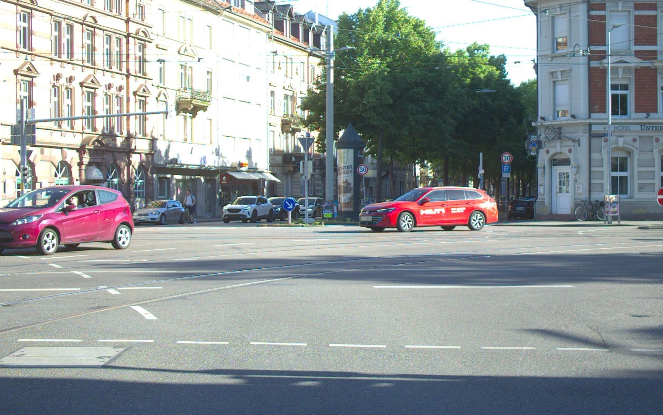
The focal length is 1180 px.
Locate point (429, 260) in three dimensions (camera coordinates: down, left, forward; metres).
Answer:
(1.08, -1.89, 22.43)

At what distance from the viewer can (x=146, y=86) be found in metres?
74.2

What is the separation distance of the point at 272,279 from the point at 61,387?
31.1 ft

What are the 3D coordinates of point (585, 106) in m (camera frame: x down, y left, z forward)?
(-4.71, -12.54, 57.98)

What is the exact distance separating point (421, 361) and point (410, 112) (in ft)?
195

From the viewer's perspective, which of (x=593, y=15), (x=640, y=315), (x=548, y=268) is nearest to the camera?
(x=640, y=315)

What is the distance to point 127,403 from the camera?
26.4ft

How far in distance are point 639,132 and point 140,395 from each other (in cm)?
5197

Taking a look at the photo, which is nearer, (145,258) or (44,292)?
(44,292)

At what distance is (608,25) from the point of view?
57.5 metres

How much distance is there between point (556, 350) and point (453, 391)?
248cm

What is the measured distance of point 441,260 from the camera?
2270 centimetres

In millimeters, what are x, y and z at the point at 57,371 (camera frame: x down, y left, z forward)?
(1295, 2110, 9188)

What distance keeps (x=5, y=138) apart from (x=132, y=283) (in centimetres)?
4271

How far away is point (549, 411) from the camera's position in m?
8.06

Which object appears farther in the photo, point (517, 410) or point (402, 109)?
point (402, 109)

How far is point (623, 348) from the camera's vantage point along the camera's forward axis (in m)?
11.1

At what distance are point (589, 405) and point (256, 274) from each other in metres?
11.0

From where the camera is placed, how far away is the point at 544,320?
43.2 feet

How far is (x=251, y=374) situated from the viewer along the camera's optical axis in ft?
30.3

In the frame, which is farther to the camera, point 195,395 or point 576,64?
point 576,64

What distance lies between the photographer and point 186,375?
9.15 metres

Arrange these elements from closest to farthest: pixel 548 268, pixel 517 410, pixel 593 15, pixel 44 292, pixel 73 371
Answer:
pixel 517 410 < pixel 73 371 < pixel 44 292 < pixel 548 268 < pixel 593 15
